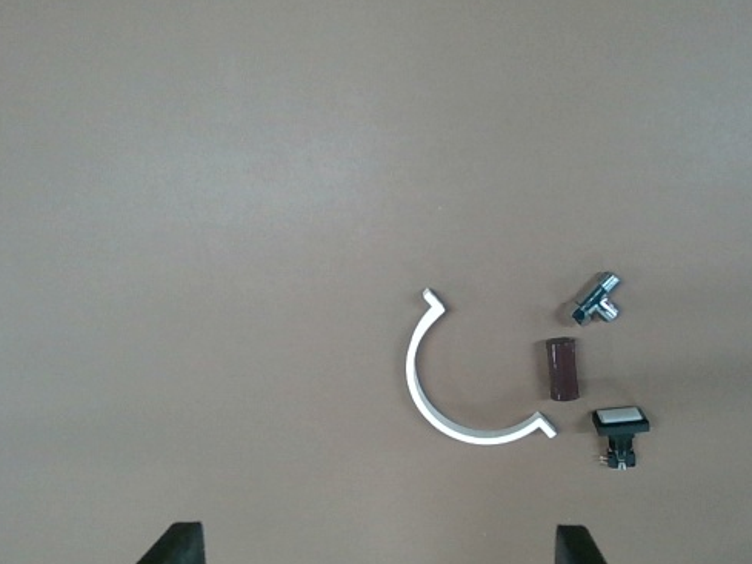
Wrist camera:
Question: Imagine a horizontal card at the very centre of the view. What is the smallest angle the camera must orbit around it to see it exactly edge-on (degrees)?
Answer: 80°.

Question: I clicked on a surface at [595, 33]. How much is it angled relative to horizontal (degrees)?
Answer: 0°.

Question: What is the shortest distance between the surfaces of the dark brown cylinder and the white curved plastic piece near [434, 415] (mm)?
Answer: 22 mm.

